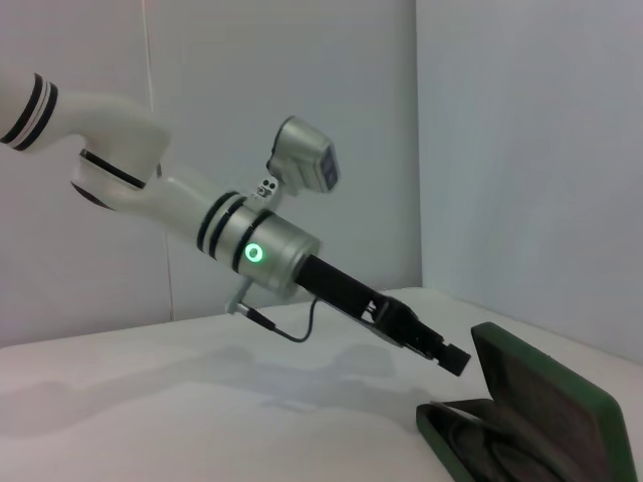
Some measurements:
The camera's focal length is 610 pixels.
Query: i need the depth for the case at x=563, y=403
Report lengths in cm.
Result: roughly 35 centimeters
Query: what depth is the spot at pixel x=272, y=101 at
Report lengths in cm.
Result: roughly 80 centimeters
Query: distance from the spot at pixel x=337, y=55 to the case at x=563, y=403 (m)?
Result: roughly 0.61 meters
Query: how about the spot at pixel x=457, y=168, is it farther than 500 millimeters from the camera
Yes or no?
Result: yes
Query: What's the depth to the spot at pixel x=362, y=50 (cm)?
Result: roughly 85 centimeters
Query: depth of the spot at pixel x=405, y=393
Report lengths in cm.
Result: roughly 55 centimeters
